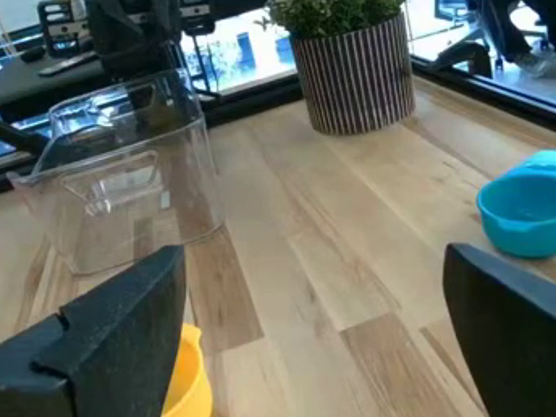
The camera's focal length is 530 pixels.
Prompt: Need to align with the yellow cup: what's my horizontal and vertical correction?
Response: 5.4 cm to the left and 14.4 cm down.

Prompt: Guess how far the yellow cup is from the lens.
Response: Around 26.5 cm.

